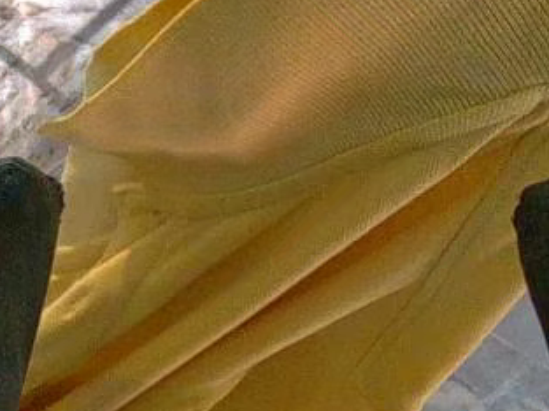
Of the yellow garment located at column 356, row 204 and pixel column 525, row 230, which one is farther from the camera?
The yellow garment located at column 356, row 204

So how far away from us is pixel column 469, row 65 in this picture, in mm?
132 mm

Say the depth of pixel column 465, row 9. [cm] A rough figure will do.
13 cm

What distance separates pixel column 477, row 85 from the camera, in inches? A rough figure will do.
5 in

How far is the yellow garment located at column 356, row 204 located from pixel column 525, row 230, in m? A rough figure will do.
0.05 m

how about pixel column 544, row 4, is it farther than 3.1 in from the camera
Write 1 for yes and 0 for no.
1

